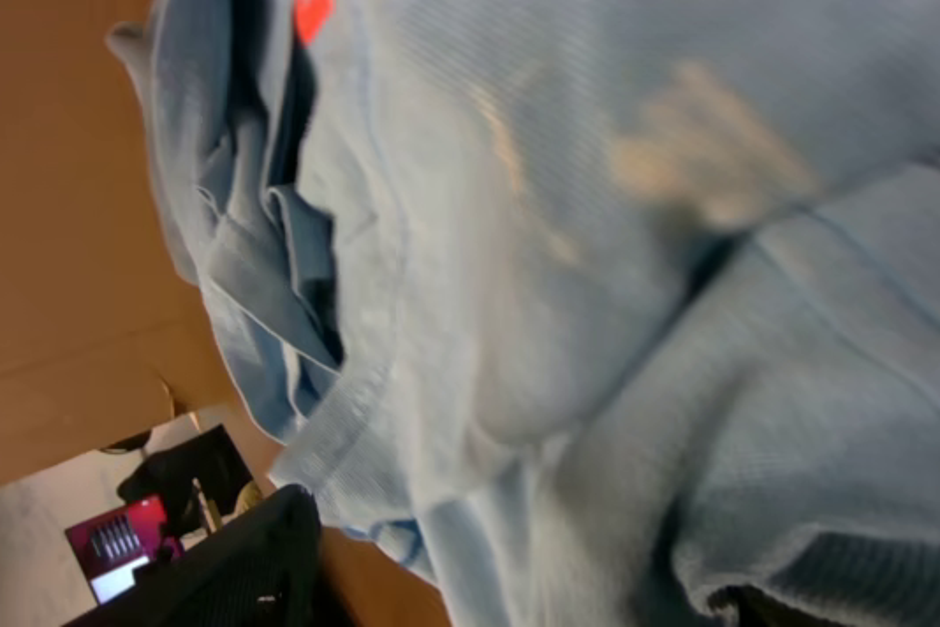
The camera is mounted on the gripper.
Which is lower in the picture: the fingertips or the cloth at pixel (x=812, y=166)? In the picture, the fingertips appear lower than the cloth at pixel (x=812, y=166).
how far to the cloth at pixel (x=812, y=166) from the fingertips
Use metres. Measured from the fingertips, the cloth at pixel (x=812, y=166) is 0.069 metres away.
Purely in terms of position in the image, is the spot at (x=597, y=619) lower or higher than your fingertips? The spot at (x=597, y=619) is lower in the image.
